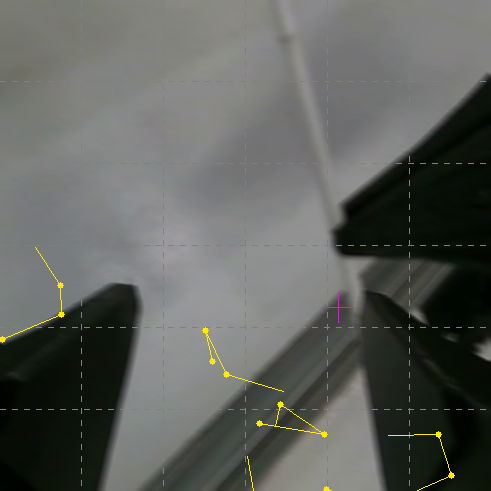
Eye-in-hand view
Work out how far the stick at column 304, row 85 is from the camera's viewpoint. 357 millimetres
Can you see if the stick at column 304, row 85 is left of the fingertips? no
